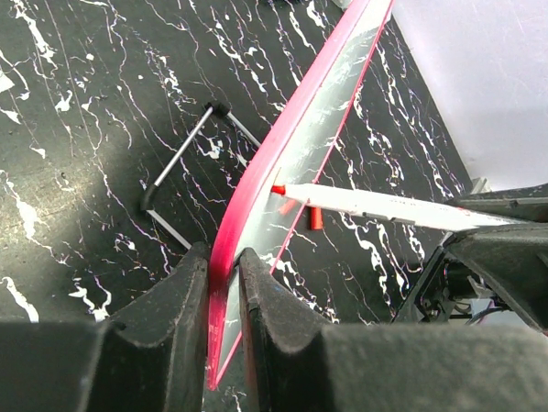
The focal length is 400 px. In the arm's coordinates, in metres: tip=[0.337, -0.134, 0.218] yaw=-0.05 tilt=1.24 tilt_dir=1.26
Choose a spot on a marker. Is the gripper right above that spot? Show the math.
Marker: pixel (356, 202)
Spot straight below the gripper: (72, 284)
Offset right in the picture ≈ 0.035 m
Offset up in the picture ≈ 0.017 m
Picture right, in the arm's axes = (cos(yaw), sin(yaw)) = (cos(-0.05), sin(-0.05)) = (0.999, -0.050)
Picture up, in the arm's axes = (-sin(yaw), cos(yaw)) = (0.050, 0.999)
Move = offset right · picture right + offset up · picture up = 0.035 · (0.999, -0.050) + 0.017 · (0.050, 0.999) = (0.036, 0.015) m
New position = tip + move = (0.337, -0.134) + (0.036, 0.015) = (0.373, -0.119) m
Distance to move = √(0.036² + 0.015²) = 0.039 m
Lined up (within 0.02 m)? 0.039 ≥ 0.02, so no
